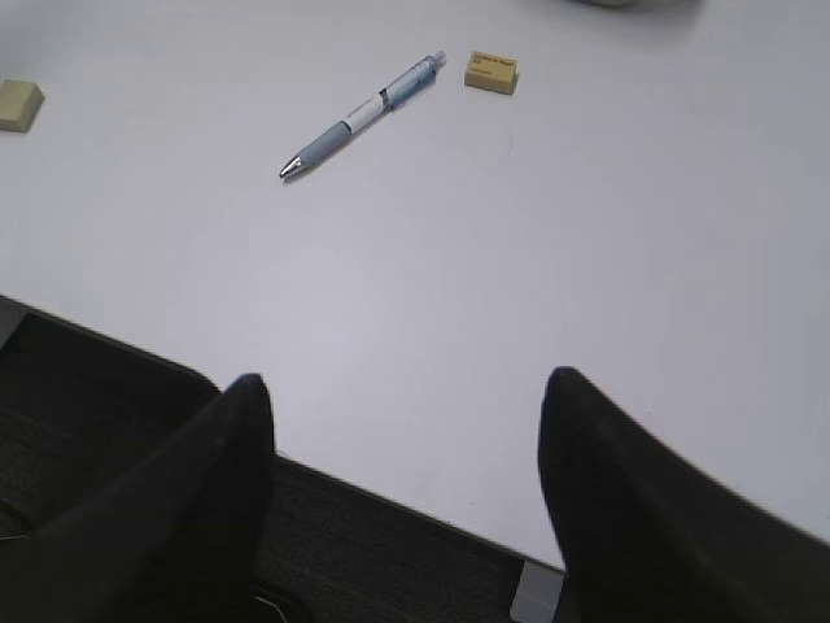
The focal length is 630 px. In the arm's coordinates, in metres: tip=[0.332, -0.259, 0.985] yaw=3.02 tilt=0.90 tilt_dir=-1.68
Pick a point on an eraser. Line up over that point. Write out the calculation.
Eraser: pixel (21, 97)
Going straight down, the gripper lands at: (412, 593)
Error right in the picture ≈ -0.243 m
Error up in the picture ≈ 0.264 m
Picture right, in the arm's axes = (cos(yaw), sin(yaw)) = (cos(3.02), sin(3.02)) = (-0.993, 0.121)
Picture up, in the arm's axes = (-sin(yaw), cos(yaw)) = (-0.121, -0.993)
Move = error right × picture right + error up × picture up = -0.243 × (-0.993, 0.121) + 0.264 × (-0.121, -0.993) = (0.209, -0.292) m
Target = tip + move = (0.332, -0.259) + (0.209, -0.292) = (0.541, -0.551) m
Length of the move = √(0.209² + (-0.292)²) = 0.359 m
Lined up already (within 0.02 m)? 0.359 ≥ 0.02, so no
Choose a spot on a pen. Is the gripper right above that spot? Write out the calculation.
Pen: pixel (419, 77)
Going straight down, the gripper lands at: (412, 593)
Error right in the picture ≈ 0.008 m
Error up in the picture ≈ 0.286 m
Picture right, in the arm's axes = (cos(yaw), sin(yaw)) = (cos(3.02), sin(3.02)) = (-0.993, 0.121)
Picture up, in the arm's axes = (-sin(yaw), cos(yaw)) = (-0.121, -0.993)
Move = error right × picture right + error up × picture up = 0.008 × (-0.993, 0.121) + 0.286 × (-0.121, -0.993) = (-0.043, -0.283) m
Target = tip + move = (0.332, -0.259) + (-0.043, -0.283) = (0.289, -0.542) m
Length of the move = √((-0.043)² + (-0.283)²) = 0.286 m
Lined up (within 0.02 m)? 0.286 ≥ 0.02, so no
